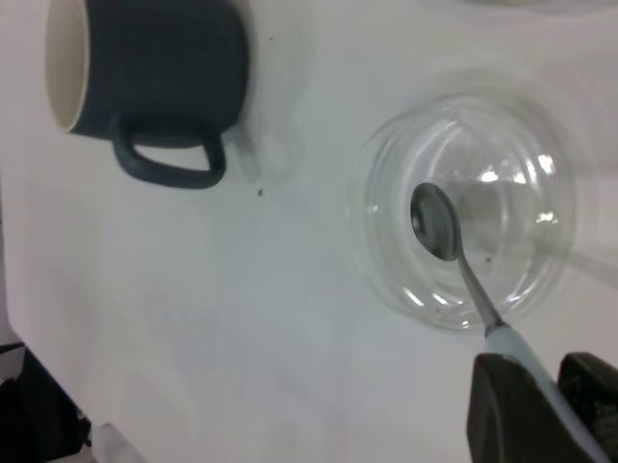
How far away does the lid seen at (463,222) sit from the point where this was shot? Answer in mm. Roughly 218 millimetres from the viewpoint.
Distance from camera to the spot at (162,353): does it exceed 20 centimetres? Yes.
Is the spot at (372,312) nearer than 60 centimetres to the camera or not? Yes.
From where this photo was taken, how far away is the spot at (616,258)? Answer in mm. It's 177 millimetres away.
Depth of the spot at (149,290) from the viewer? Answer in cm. About 45.5 centimetres from the camera.
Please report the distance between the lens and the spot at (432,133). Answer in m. The camera is 0.225 metres from the spot at (432,133).
